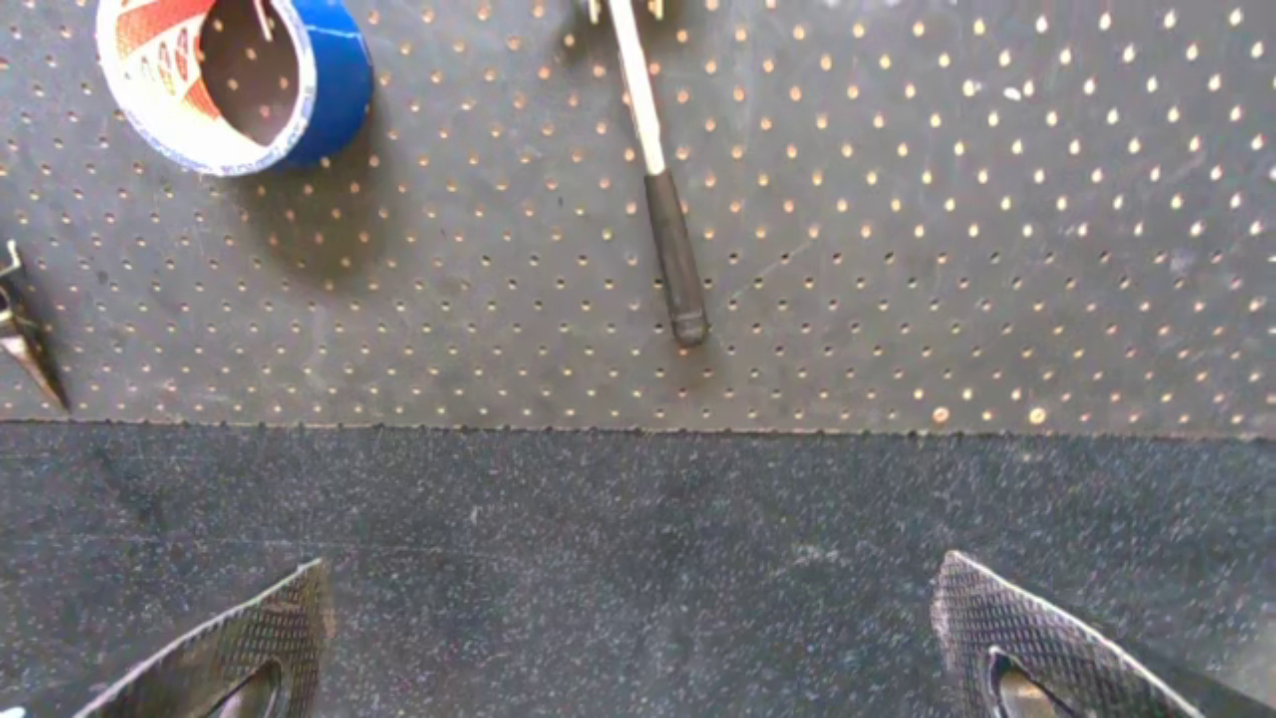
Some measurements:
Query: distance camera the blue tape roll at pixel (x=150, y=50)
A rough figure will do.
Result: 28cm.
